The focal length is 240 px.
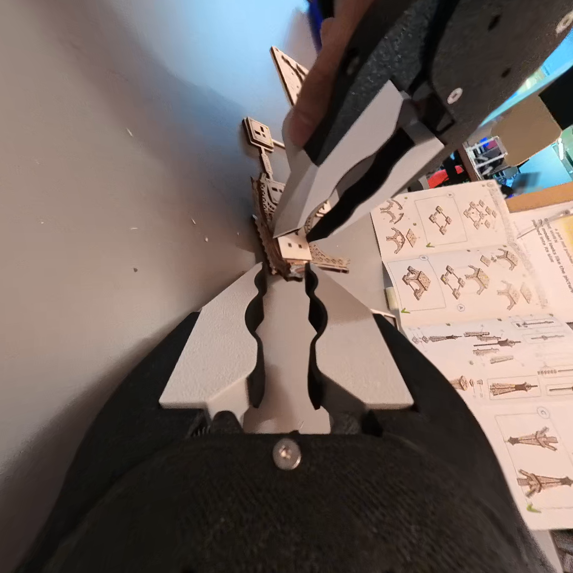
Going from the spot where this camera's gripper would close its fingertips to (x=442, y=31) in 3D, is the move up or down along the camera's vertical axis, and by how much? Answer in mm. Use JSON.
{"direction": "up", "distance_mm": 71}

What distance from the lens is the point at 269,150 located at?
213 millimetres

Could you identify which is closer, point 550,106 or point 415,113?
point 415,113

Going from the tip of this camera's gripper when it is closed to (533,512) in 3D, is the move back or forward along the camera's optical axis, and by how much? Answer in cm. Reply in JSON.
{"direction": "forward", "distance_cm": 3.8}

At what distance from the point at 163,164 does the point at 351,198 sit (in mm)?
118

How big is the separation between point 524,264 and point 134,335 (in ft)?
1.264

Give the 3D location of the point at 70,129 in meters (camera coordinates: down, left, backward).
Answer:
(-0.076, 0.104, -0.116)

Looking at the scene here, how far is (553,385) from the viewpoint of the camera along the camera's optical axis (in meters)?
0.225

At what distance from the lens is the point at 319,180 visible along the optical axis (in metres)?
0.123

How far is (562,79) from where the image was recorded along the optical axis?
127.5 cm

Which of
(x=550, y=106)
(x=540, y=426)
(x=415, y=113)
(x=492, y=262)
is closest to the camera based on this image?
(x=415, y=113)

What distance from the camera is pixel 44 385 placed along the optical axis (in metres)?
0.085

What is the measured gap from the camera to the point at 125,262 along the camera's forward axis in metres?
0.114

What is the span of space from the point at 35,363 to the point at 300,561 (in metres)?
0.104

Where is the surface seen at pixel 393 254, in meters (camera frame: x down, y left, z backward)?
(-0.040, -0.133, -0.299)

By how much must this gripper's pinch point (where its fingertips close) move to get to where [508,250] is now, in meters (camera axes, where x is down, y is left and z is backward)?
(-0.028, -0.265, -0.134)

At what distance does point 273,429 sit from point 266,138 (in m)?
0.223

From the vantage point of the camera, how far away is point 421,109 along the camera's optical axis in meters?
0.127

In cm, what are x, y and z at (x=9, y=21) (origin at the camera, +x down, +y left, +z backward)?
(-12.5, 13.1, -11.3)

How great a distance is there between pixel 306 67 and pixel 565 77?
188.5 cm

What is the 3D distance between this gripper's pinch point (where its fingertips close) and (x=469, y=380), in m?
0.216

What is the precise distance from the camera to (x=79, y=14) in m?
0.137

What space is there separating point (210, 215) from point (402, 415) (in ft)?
0.473

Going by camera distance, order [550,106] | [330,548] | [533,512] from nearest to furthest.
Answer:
1. [330,548]
2. [533,512]
3. [550,106]

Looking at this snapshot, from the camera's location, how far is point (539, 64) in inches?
4.16

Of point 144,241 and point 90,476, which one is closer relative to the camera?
point 90,476

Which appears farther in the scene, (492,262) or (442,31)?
(492,262)
